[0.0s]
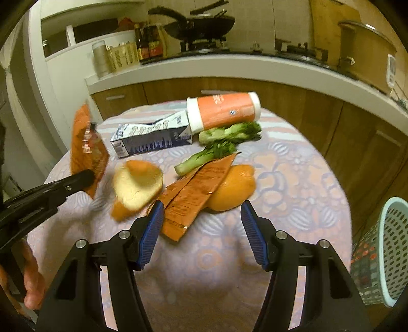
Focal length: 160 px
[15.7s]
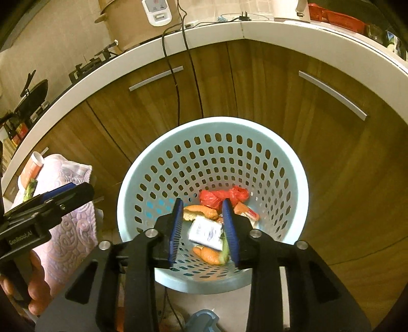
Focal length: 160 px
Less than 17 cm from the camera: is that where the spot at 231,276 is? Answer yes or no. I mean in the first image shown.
Yes
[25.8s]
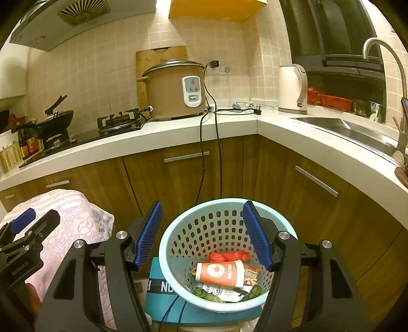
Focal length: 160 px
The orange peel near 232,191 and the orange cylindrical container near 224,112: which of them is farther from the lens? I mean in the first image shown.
I think the orange cylindrical container.
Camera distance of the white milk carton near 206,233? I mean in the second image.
The camera is 32 cm from the white milk carton near 206,233.
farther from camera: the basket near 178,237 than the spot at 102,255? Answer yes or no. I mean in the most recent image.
Yes
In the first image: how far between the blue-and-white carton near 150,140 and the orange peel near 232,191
Around 15 cm.
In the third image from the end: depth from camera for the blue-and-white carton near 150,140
Somewhere near 23 cm.
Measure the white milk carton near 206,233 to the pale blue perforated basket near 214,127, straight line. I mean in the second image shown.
~22 cm
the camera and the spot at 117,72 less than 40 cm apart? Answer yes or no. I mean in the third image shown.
No
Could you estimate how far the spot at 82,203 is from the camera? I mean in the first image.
That's 19 cm.
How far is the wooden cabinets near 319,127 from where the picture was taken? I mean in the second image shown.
The depth is 22 cm.
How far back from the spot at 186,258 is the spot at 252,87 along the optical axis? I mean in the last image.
It's 63 cm deeper.
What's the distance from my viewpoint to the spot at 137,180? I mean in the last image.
I'd estimate 48 cm.
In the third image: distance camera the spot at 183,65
Depth: 49 cm.
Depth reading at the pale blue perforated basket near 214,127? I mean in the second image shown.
The depth is 28 cm.
